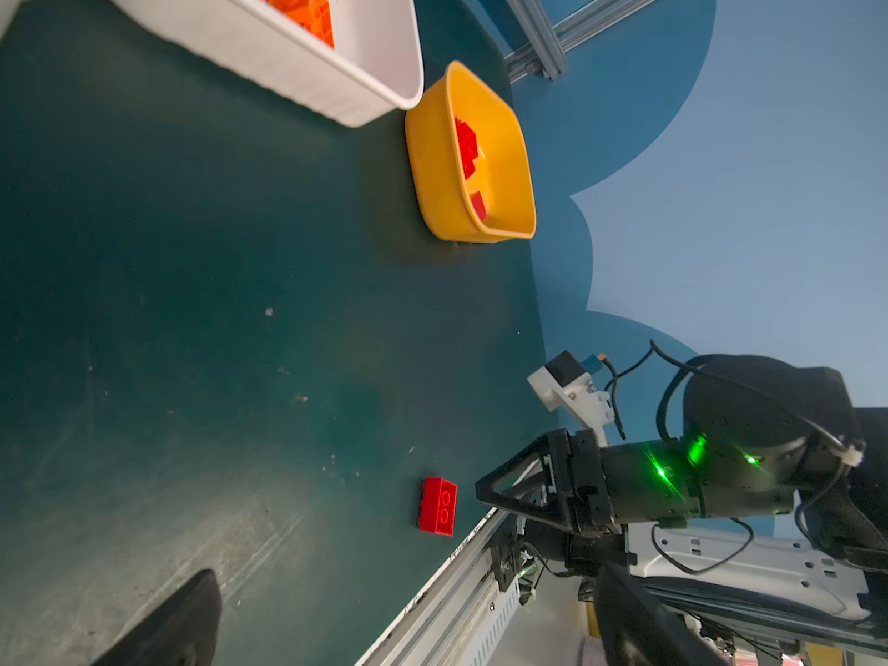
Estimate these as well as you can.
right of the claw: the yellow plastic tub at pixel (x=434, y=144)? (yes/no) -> yes
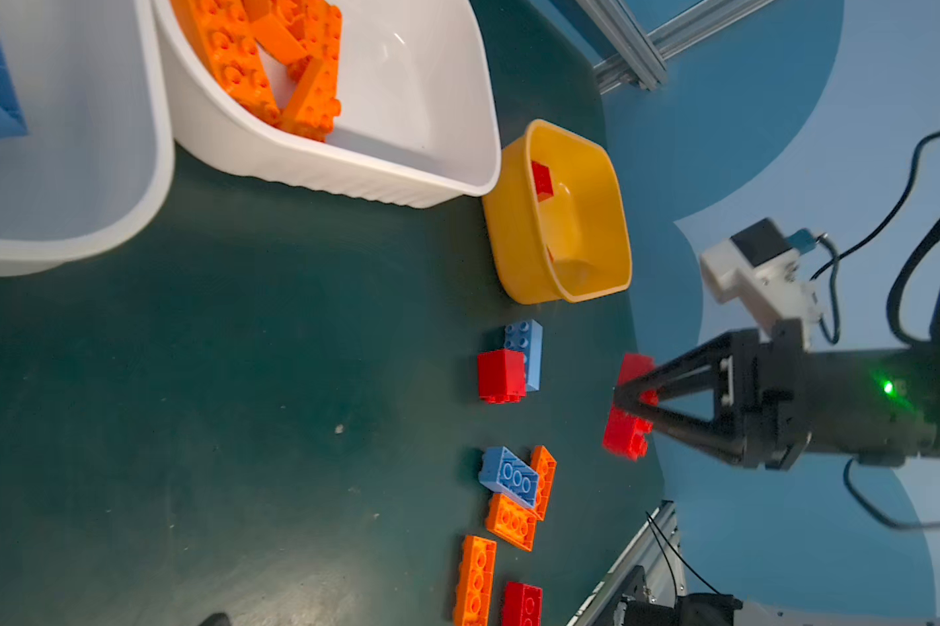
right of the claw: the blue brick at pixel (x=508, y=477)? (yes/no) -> yes
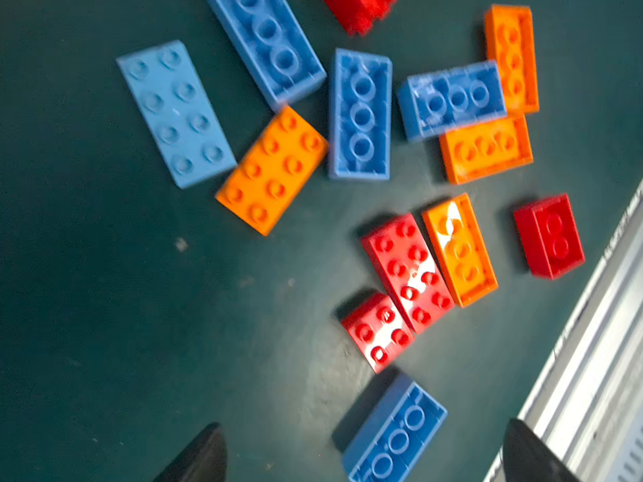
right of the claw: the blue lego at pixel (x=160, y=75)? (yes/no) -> no
